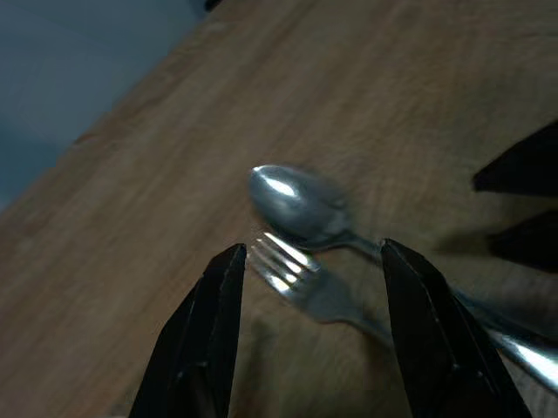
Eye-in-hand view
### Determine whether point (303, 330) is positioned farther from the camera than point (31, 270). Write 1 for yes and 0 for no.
0

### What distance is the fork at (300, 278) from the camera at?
approximately 17.9cm

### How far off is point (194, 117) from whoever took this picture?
approximately 31.3cm

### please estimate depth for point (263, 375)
approximately 15.8cm

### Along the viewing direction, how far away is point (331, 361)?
approximately 15.0cm

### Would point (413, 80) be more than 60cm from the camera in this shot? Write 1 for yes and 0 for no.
0

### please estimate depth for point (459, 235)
approximately 16.5cm

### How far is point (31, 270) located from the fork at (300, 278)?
approximately 21.2cm

